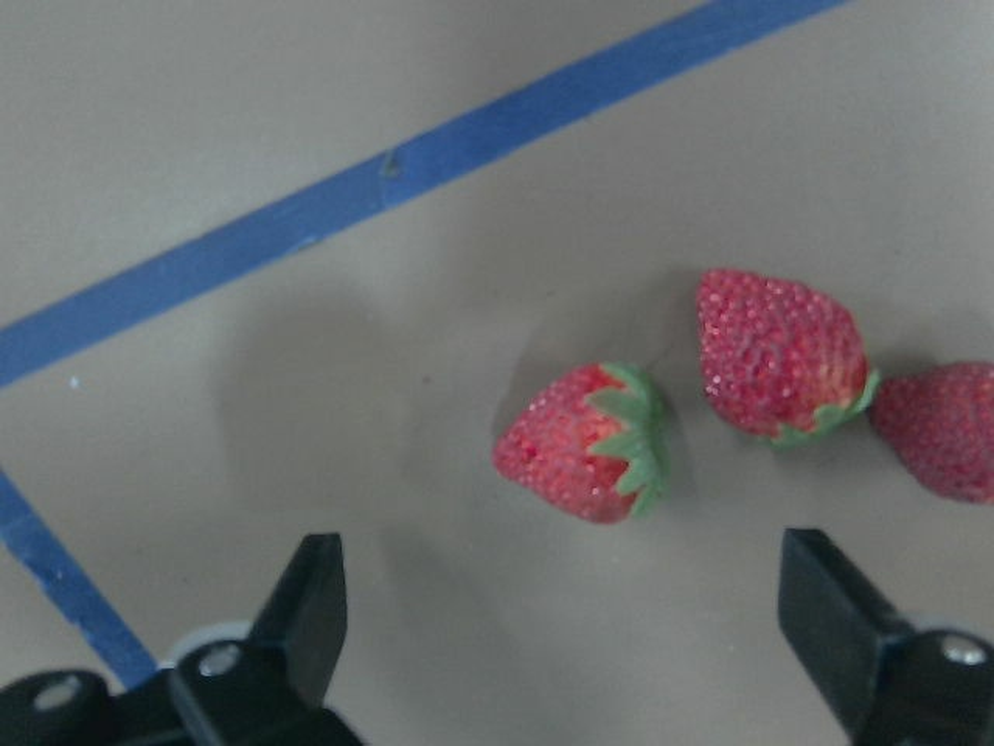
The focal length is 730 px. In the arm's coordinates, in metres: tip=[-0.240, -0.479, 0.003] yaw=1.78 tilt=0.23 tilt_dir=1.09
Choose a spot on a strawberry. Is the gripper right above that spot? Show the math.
Strawberry: pixel (584, 446)
Going straight down, the gripper lands at: (550, 519)
Gap right in the image ≈ 0.001 m
Gap up in the image ≈ 0.030 m
Image right, in the arm's axes = (cos(yaw), sin(yaw)) = (cos(1.78), sin(1.78)) = (-0.208, 0.978)
Image up, in the arm's axes = (-sin(yaw), cos(yaw)) = (-0.978, -0.208)
Move = gap right * image right + gap up * image up = 0.001 * (-0.208, 0.978) + 0.030 * (-0.978, -0.208) = (-0.030, -0.005) m
Goal = tip + move = (-0.240, -0.479) + (-0.030, -0.005) = (-0.270, -0.484) m
Distance to move = sqrt((-0.030)^2 + (-0.005)^2) = 0.030 m
Lined up (within 0.02 m)? 0.030 >= 0.02, so no
